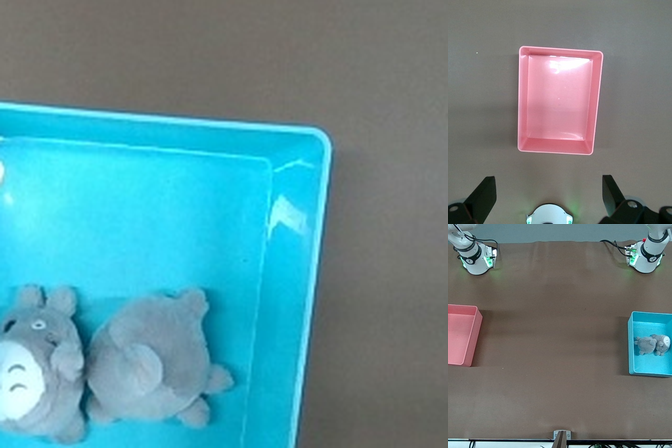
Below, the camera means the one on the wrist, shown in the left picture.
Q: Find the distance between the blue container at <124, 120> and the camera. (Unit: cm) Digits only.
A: 51.7
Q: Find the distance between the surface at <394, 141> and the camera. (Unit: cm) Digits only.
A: 64.7
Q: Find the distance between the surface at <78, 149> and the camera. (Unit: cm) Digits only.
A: 60.5
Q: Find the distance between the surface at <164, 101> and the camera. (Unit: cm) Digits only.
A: 61.6
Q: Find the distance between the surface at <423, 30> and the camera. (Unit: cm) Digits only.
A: 65.1
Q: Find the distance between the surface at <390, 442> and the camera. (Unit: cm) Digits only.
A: 64.8
